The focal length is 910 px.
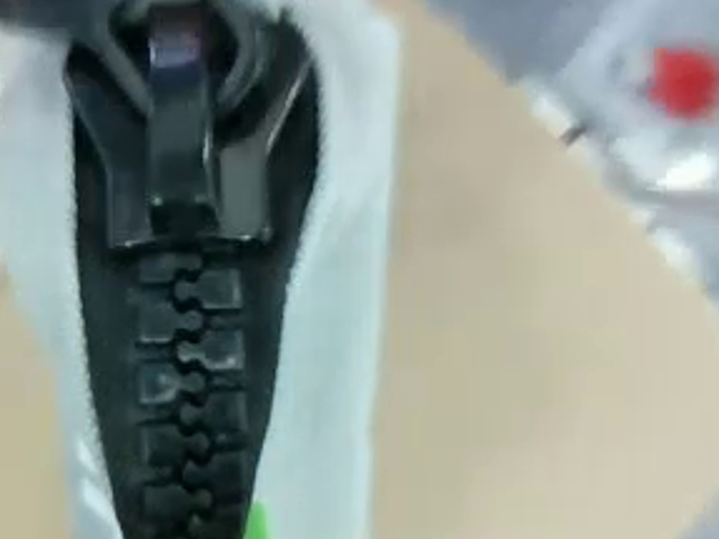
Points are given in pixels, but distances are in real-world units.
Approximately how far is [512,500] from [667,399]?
5.17 inches

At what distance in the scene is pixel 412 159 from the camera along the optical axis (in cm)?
53.8

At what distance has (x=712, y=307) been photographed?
24.06 inches

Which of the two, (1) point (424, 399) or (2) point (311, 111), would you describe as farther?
(1) point (424, 399)

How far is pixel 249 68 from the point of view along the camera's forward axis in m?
0.11

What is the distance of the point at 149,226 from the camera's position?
10.7 centimetres

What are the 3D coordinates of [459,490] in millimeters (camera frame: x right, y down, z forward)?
(68, 143, 583)

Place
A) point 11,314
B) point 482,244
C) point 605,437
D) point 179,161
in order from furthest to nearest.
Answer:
point 605,437 > point 482,244 > point 11,314 > point 179,161

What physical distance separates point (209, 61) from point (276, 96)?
0.40 inches

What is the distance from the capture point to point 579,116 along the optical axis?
60.75 inches

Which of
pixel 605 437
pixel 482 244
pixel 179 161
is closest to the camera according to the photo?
pixel 179 161

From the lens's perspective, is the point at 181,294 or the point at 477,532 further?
the point at 477,532

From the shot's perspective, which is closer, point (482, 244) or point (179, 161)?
point (179, 161)

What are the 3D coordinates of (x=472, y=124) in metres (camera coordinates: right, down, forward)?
(0.069, -0.087, 0.544)

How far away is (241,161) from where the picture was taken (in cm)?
11.1

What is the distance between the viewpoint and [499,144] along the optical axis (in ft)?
1.80

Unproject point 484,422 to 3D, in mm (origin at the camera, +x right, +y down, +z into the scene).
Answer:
(82, 97, 579)

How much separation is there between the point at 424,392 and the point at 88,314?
466 mm

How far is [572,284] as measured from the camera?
1.896 ft

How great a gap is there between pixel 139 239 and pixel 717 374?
23.38 inches

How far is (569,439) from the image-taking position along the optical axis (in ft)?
1.96

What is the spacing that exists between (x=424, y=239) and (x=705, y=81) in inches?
49.35

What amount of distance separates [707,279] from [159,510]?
1.67 metres
